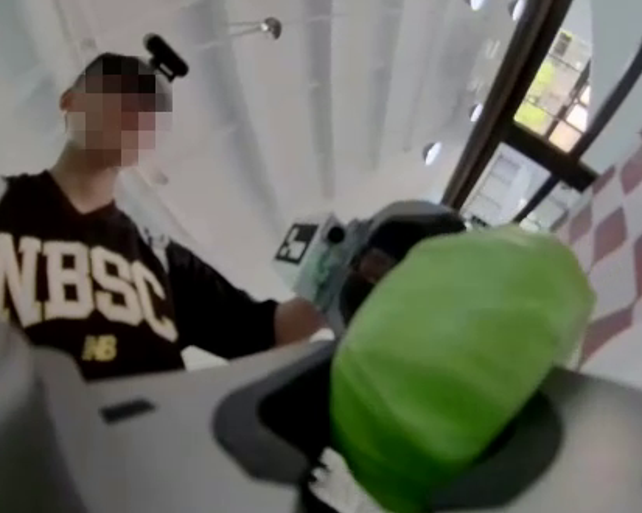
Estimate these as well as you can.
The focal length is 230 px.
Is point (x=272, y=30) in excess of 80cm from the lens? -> Yes.
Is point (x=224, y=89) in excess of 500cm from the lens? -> No.
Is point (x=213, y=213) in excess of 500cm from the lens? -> No.
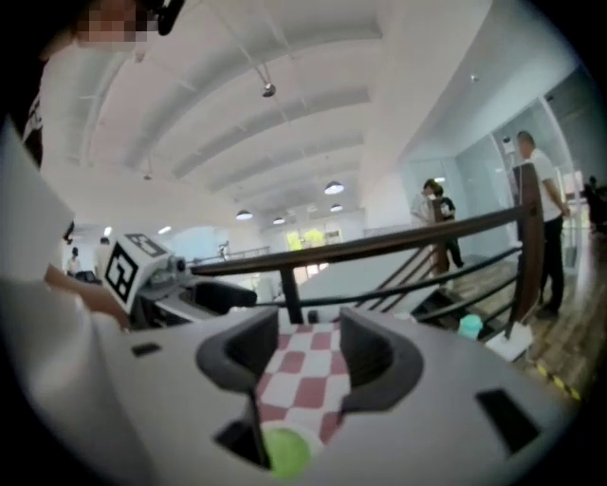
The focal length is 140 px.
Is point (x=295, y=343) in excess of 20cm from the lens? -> Yes.
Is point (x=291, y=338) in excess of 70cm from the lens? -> No.
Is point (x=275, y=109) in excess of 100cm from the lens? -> Yes.
